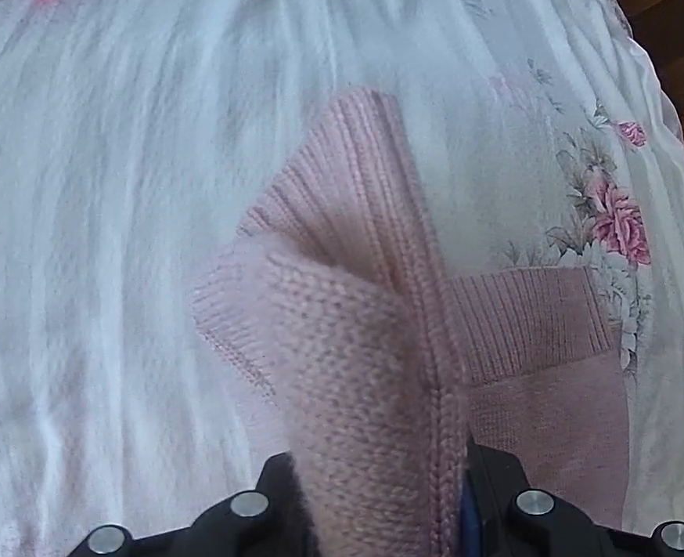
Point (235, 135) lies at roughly 27.9 centimeters from the camera.
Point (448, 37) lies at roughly 39.8 centimeters from the camera.
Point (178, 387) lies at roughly 23.8 centimeters from the camera.
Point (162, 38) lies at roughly 27.0 centimeters from the camera.
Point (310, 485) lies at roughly 8.9 centimeters from the camera.
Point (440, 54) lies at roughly 37.6 centimeters from the camera.
